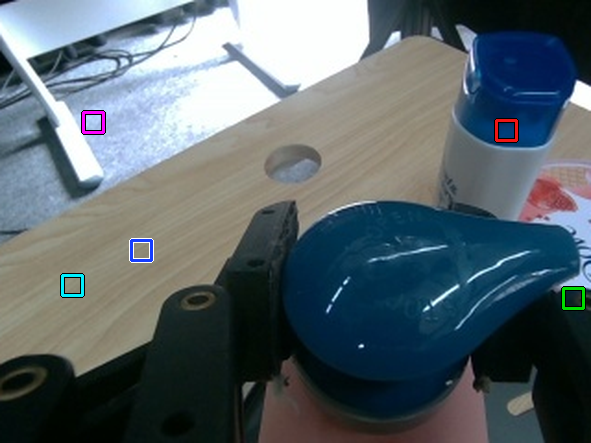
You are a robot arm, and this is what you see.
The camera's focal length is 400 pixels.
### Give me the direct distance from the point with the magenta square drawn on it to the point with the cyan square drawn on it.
137.3 cm

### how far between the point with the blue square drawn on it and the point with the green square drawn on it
30.0 cm

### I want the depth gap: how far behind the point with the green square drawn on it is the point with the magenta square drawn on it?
142.8 cm

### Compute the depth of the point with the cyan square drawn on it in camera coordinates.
30.4 cm

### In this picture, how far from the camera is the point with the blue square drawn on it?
31.7 cm

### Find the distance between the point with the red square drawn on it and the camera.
12.6 cm

